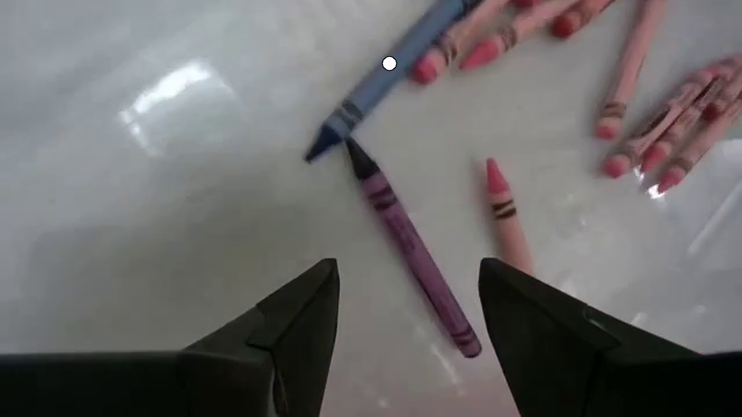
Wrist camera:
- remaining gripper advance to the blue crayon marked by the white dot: 36mm
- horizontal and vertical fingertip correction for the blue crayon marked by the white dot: Left by 5mm, then up by 59mm
